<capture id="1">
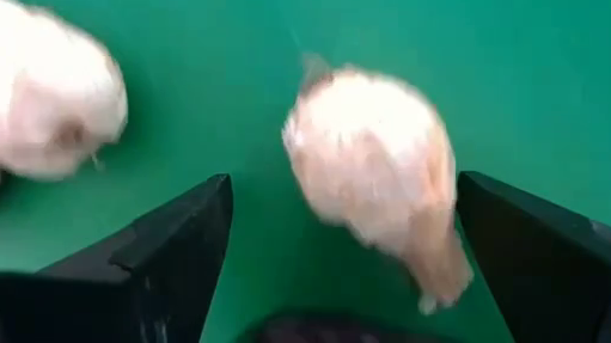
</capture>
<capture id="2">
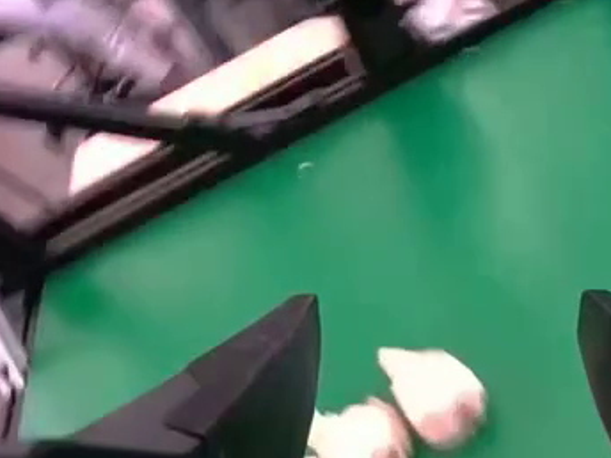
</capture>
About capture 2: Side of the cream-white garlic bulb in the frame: right.
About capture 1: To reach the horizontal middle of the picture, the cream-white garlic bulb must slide right.
